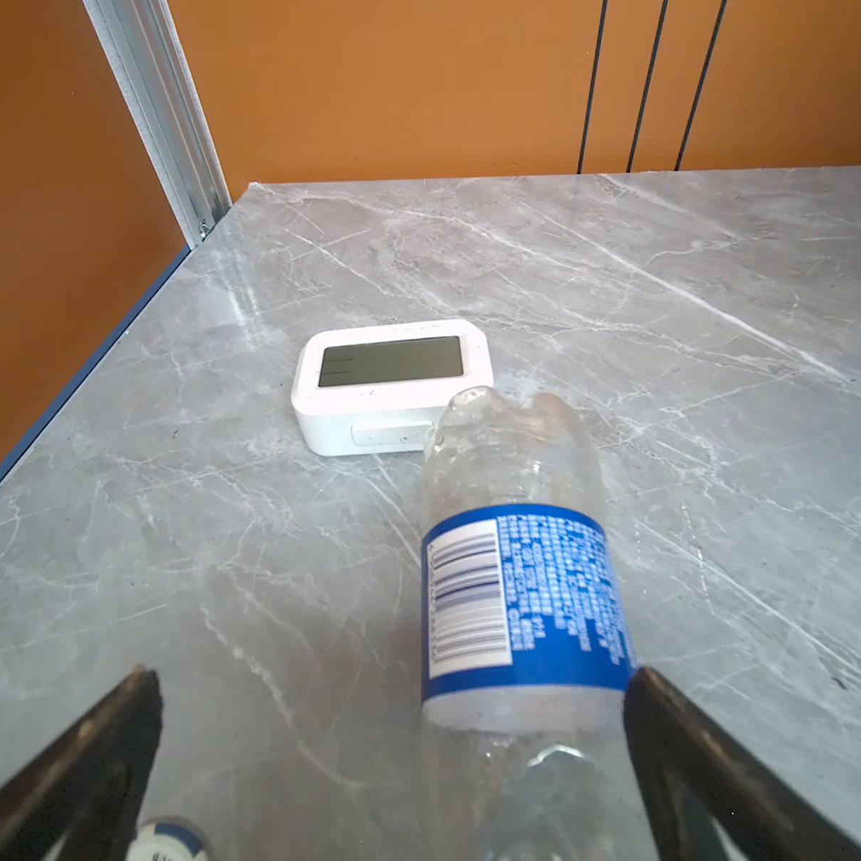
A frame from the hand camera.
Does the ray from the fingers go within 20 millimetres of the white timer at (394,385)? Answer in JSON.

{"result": true}

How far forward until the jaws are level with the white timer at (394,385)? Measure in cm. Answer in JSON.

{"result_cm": 13.1}

